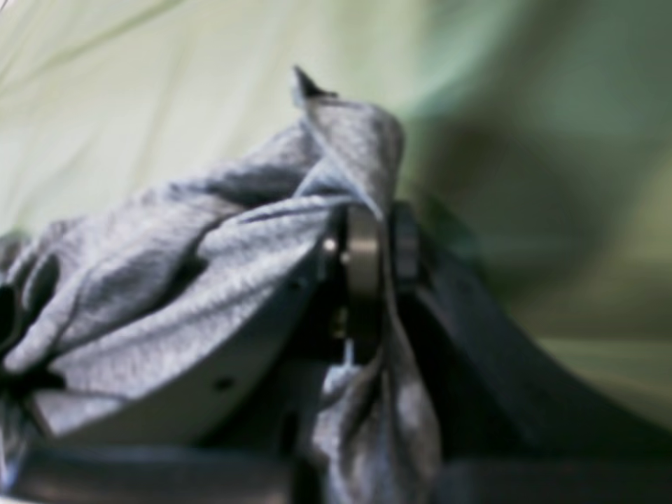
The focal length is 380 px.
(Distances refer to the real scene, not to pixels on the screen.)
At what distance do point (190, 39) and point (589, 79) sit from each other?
0.253m

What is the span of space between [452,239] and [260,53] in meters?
0.169

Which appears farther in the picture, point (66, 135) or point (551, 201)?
point (66, 135)

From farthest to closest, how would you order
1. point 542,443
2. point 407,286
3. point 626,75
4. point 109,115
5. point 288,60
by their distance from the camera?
point 109,115, point 288,60, point 626,75, point 407,286, point 542,443

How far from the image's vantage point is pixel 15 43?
450mm

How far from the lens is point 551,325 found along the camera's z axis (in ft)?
0.399

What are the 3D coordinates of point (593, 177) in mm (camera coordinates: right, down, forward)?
(90, -26, 125)

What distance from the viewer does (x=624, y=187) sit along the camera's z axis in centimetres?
11.9

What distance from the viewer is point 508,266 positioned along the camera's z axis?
0.133 meters

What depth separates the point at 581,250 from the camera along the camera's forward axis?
12.2cm

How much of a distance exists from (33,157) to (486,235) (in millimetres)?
376

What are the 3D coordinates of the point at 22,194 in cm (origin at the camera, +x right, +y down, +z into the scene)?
(-25.1, -4.6, 33.7)

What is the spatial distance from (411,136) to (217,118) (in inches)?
5.09

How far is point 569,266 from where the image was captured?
0.403ft

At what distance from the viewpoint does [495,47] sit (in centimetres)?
15.7

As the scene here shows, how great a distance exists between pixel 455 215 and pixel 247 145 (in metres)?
0.127

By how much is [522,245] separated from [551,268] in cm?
1.3

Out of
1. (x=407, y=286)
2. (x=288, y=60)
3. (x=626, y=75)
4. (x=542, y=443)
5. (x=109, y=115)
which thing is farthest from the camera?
(x=109, y=115)

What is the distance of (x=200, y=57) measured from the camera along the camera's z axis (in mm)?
263

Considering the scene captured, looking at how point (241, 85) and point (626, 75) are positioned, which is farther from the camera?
point (241, 85)

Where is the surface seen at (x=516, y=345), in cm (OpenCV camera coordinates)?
(3.2, 1.6, 6.4)

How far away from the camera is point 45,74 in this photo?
1.259 feet

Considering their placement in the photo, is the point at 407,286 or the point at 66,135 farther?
the point at 66,135
